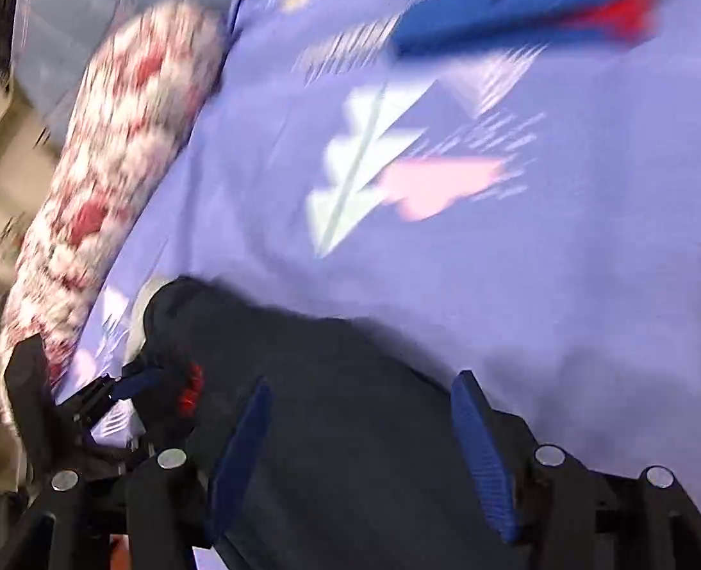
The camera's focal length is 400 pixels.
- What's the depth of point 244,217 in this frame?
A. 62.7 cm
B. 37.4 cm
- B
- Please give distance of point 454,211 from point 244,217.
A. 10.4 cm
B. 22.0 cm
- B
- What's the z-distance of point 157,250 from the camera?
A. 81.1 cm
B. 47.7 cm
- B
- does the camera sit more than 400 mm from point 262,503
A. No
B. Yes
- A
